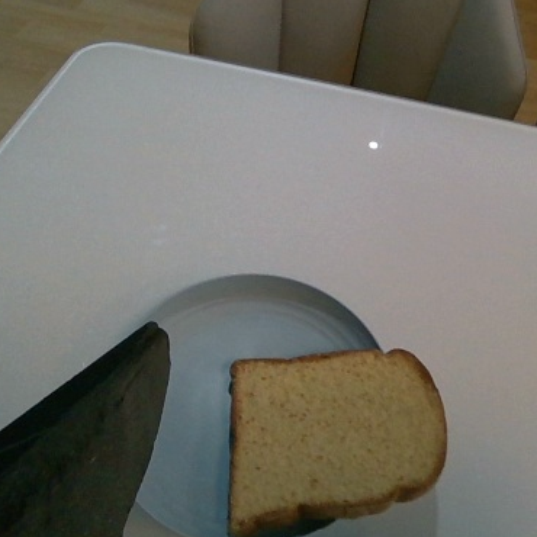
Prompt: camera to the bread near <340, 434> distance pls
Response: 376 mm

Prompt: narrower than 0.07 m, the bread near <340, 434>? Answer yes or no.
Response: No

